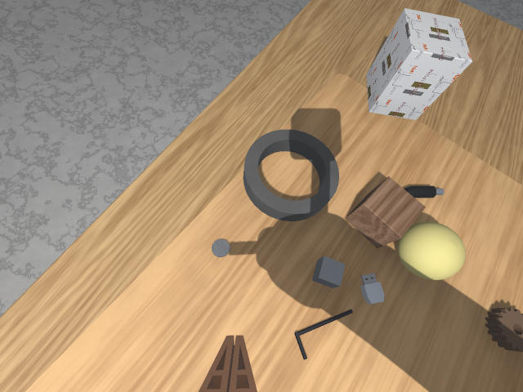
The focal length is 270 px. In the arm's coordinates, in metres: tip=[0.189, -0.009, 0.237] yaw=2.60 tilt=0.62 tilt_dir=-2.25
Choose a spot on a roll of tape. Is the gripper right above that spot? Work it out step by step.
Roll of tape: pixel (302, 149)
Where the gripper would land if lowered vertically: (232, 329)
Gap right in the image ≈ 0.077 m
Gap up in the image ≈ 0.192 m
Image right, in the arm's axes = (cos(yaw), sin(yaw)) = (cos(2.60), sin(2.60)) = (-0.857, 0.516)
Image up, in the arm's axes = (-sin(yaw), cos(yaw)) = (-0.516, -0.857)
Move = gap right × image right + gap up × image up = 0.077 × (-0.857, 0.516) + 0.192 × (-0.516, -0.857) = (-0.165, -0.125) m
New position = tip + move = (0.189, -0.009) + (-0.165, -0.125) = (0.024, -0.134) m
Length of the move = √((-0.165)² + (-0.125)²) = 0.207 m
Lined up (within 0.02 m)? 0.207 ≥ 0.02, so no
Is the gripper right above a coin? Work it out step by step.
Coin: pixel (221, 247)
Where the gripper would land if lowered vertically: (232, 329)
Gap right in the image ≈ -0.013 m
Gap up in the image ≈ 0.075 m
Image right, in the arm's axes = (cos(yaw), sin(yaw)) = (cos(2.60), sin(2.60)) = (-0.857, 0.516)
Image up, in the arm's axes = (-sin(yaw), cos(yaw)) = (-0.516, -0.857)
Move = gap right × image right + gap up × image up = -0.013 × (-0.857, 0.516) + 0.075 × (-0.516, -0.857) = (-0.028, -0.071) m
New position = tip + move = (0.189, -0.009) + (-0.028, -0.071) = (0.161, -0.080) m
Length of the move = √((-0.028)² + (-0.071)²) = 0.076 m
Lined up (within 0.02 m)? 0.076 ≥ 0.02, so no
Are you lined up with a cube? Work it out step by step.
Cube: pixel (385, 213)
Where the gripper would land if lowered vertically: (232, 329)
Gap right in the image ≈ 0.143 m
Gap up in the image ≈ 0.100 m
Image right, in the arm's axes = (cos(yaw), sin(yaw)) = (cos(2.60), sin(2.60)) = (-0.857, 0.516)
Image up, in the arm's axes = (-sin(yaw), cos(yaw)) = (-0.516, -0.857)
Move = gap right × image right + gap up × image up = 0.143 × (-0.857, 0.516) + 0.100 × (-0.516, -0.857) = (-0.174, -0.012) m
New position = tip + move = (0.189, -0.009) + (-0.174, -0.012) = (0.015, -0.021) m
Length of the move = √((-0.174)² + (-0.012)²) = 0.174 m
Lined up (within 0.02 m)? 0.174 ≥ 0.02, so no
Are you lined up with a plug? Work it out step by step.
Plug: pixel (372, 289)
Where the gripper would land if lowered vertically: (232, 329)
Gap right in the image ≈ 0.136 m
Gap up in the image ≈ 0.034 m
Image right, in the arm's axes = (cos(yaw), sin(yaw)) = (cos(2.60), sin(2.60)) = (-0.857, 0.516)
Image up, in the arm's axes = (-sin(yaw), cos(yaw)) = (-0.516, -0.857)
Move = gap right × image right + gap up × image up = 0.136 × (-0.857, 0.516) + 0.034 × (-0.516, -0.857) = (-0.134, 0.041) m
New position = tip + move = (0.189, -0.009) + (-0.134, 0.041) = (0.055, 0.032) m
Length of the move = √((-0.134)² + 0.041²) = 0.140 m
Lined up (within 0.02 m)? 0.140 ≥ 0.02, so no
